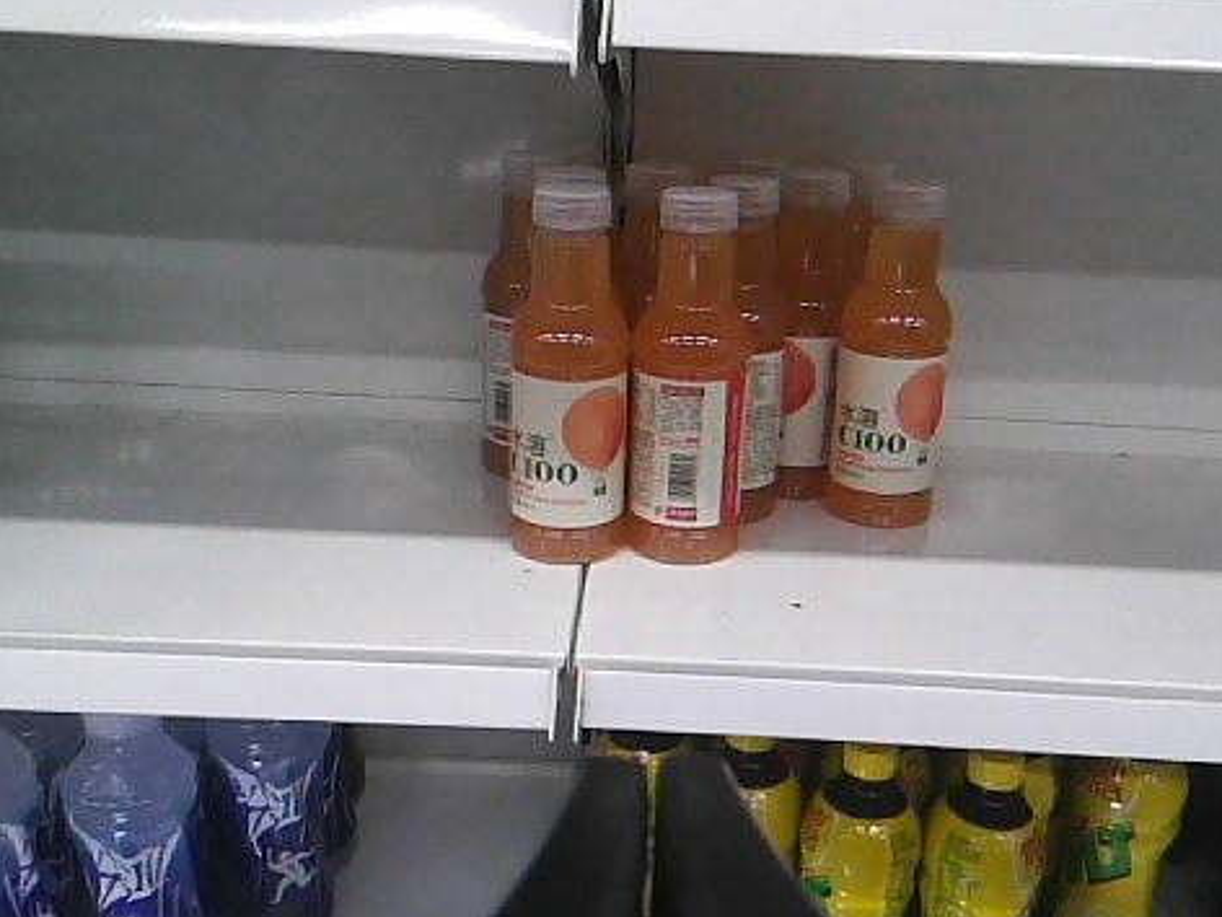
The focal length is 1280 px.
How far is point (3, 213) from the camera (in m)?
0.866
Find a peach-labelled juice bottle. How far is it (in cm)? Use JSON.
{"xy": [692, 343], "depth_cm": 66.1}
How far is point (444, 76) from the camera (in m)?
0.822
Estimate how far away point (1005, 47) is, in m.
0.480
